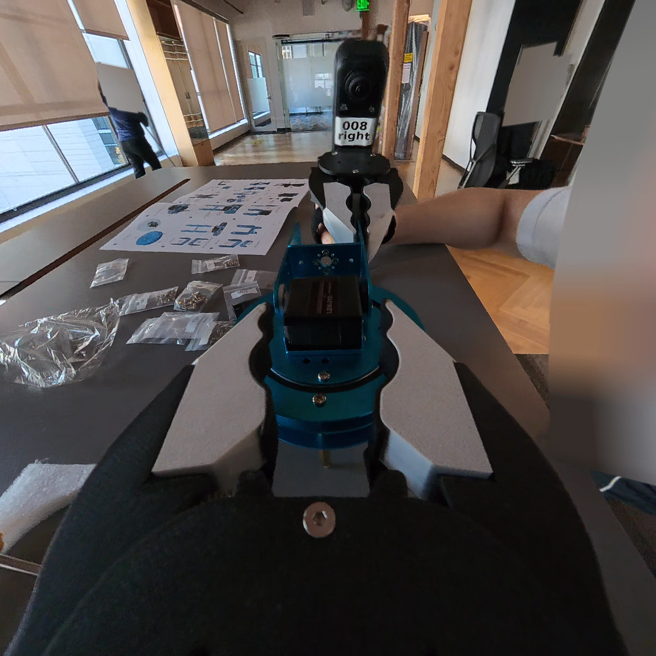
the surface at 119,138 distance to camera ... 393.1 cm
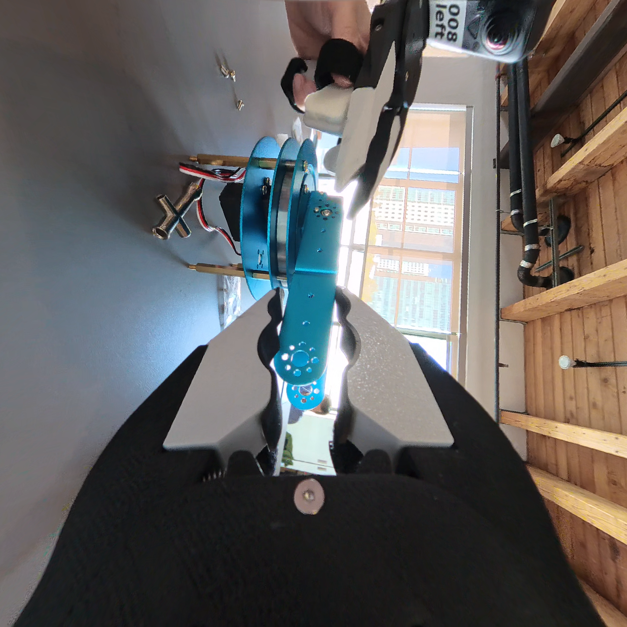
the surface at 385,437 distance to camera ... 6.5 cm
